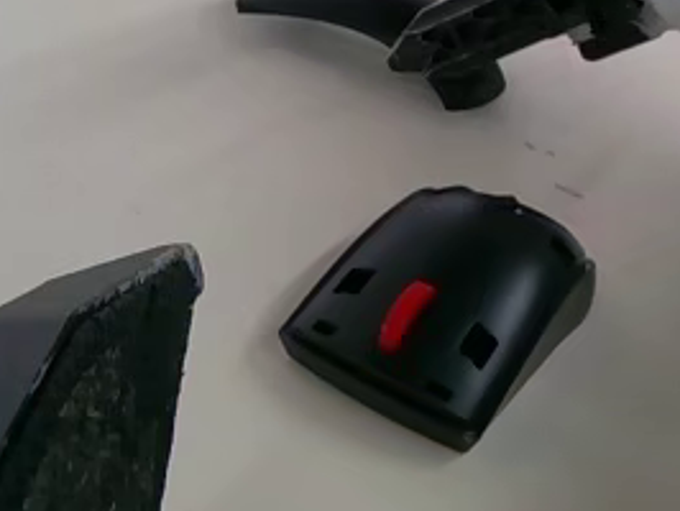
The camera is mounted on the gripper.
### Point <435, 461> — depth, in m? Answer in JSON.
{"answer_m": 0.23}

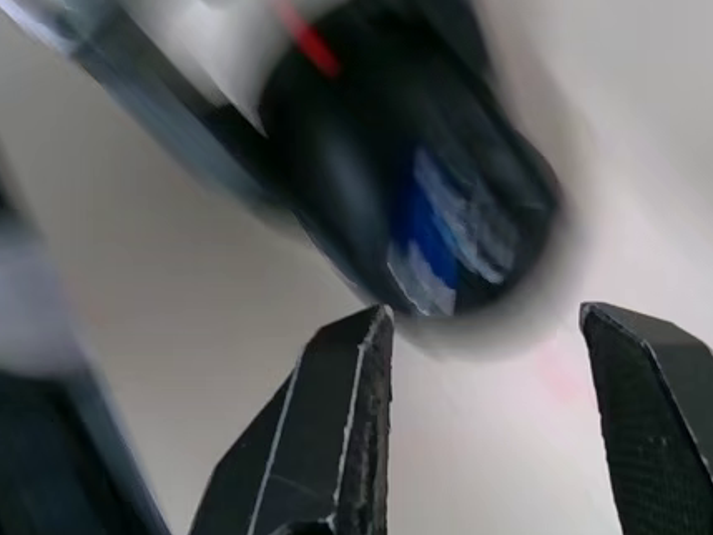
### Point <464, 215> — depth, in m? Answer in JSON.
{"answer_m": 0.15}

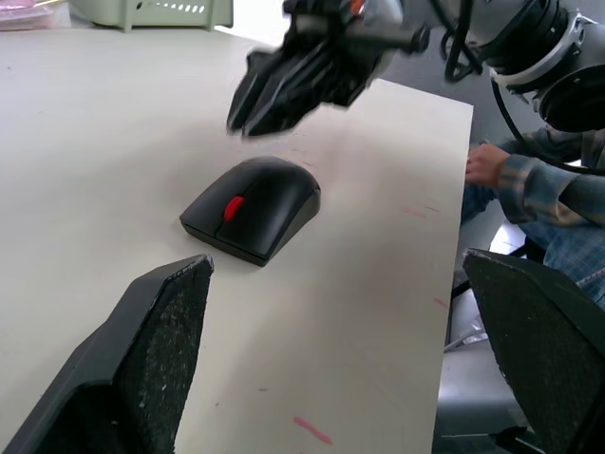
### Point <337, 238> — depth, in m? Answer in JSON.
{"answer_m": 0.25}

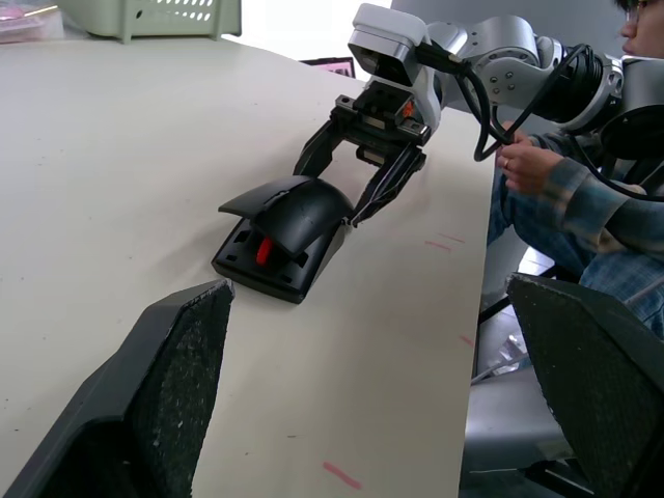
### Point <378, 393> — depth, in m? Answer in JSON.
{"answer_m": 0.19}

